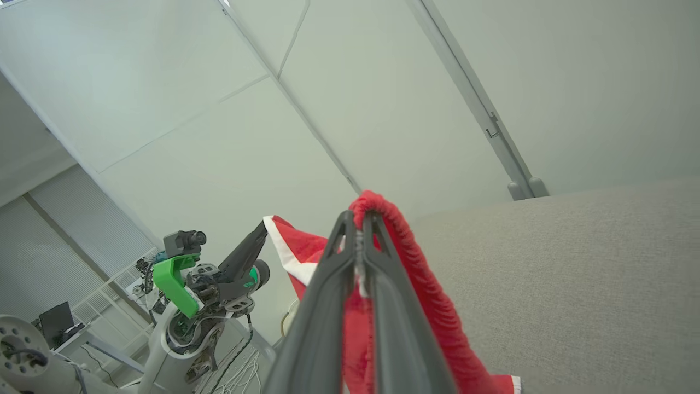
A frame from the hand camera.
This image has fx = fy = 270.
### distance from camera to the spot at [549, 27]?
Measured from the camera, the spot at [549, 27] is 22.6 in away.

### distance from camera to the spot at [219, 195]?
Measured from the camera, the spot at [219, 195] is 45.0 in away.

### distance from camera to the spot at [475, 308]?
Measured from the camera, the spot at [475, 308] is 15.7 in away.

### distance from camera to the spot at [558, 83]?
Measured from the camera, the spot at [558, 83] is 24.9 in away.

